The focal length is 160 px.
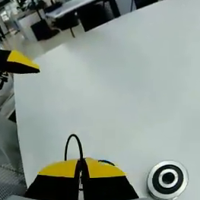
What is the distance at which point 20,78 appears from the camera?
0.428m

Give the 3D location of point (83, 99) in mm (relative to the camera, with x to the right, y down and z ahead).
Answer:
(-29, -1, 284)

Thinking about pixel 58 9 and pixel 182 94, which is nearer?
pixel 182 94

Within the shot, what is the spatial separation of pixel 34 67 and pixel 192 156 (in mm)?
222

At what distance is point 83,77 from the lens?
1.092ft

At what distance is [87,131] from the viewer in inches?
9.07

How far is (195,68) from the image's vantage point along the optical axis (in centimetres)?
25.5

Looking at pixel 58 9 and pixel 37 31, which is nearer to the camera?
pixel 58 9

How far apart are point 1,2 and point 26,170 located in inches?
200.82

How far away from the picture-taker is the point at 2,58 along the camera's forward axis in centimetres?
18.2

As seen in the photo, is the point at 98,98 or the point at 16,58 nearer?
the point at 16,58

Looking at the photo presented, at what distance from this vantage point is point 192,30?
1.151 ft

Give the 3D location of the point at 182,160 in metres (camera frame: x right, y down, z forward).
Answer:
(0.094, 0.071, 0.158)

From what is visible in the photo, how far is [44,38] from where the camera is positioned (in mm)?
3121

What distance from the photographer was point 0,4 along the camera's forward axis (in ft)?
11.225

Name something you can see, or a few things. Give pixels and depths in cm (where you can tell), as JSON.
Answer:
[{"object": "metal wheel", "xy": [168, 180], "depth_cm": 13.1}, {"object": "thin black rubber ring", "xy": [73, 148]}]

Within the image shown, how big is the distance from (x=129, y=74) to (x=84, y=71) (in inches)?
4.19

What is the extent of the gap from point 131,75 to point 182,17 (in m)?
0.332
